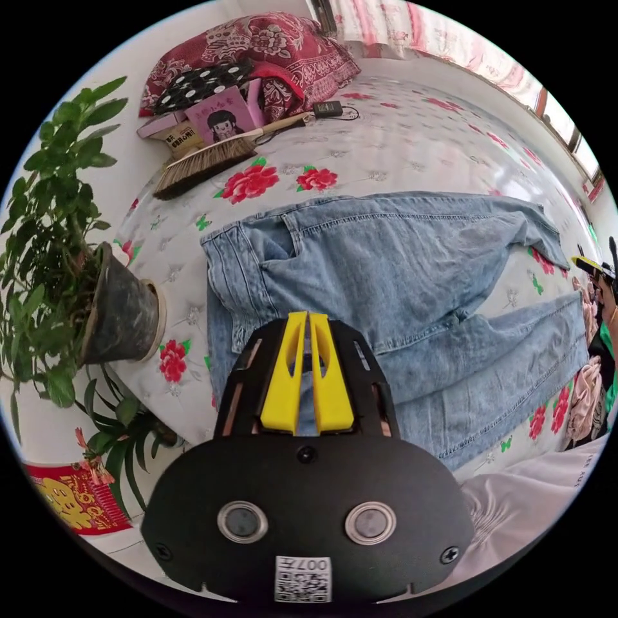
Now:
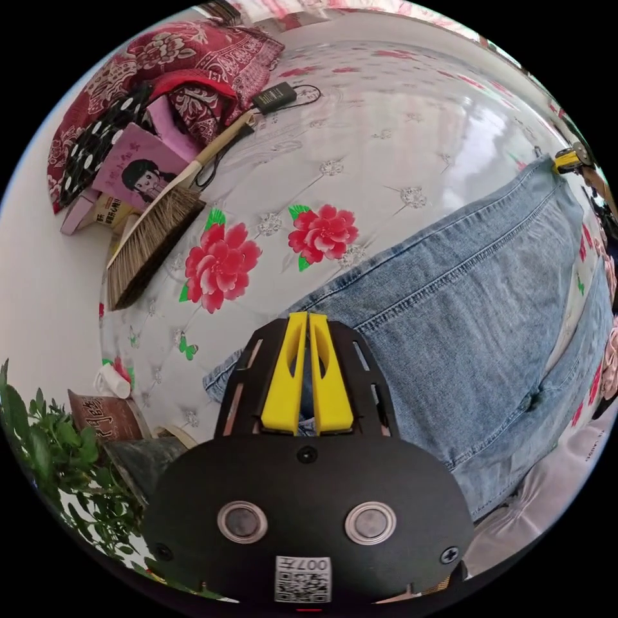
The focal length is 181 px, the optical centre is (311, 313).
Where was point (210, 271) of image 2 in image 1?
[243, 185]
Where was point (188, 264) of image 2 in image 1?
[230, 180]
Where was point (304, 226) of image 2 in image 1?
[308, 174]
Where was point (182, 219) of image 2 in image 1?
[239, 155]
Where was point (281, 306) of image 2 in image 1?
[278, 205]
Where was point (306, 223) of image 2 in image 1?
[310, 174]
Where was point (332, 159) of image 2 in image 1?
[341, 151]
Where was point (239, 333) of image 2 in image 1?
[245, 215]
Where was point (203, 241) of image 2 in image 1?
[246, 171]
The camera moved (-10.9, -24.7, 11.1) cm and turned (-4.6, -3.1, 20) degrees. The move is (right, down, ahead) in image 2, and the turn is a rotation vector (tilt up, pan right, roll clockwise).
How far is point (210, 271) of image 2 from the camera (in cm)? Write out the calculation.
In image 1: (243, 185)
Lens distortion: too large to triangulate
Depth ≈ 31.2 cm
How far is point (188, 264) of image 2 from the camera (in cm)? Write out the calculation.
In image 1: (230, 180)
Lens distortion: too large to triangulate
Depth ≈ 33.0 cm
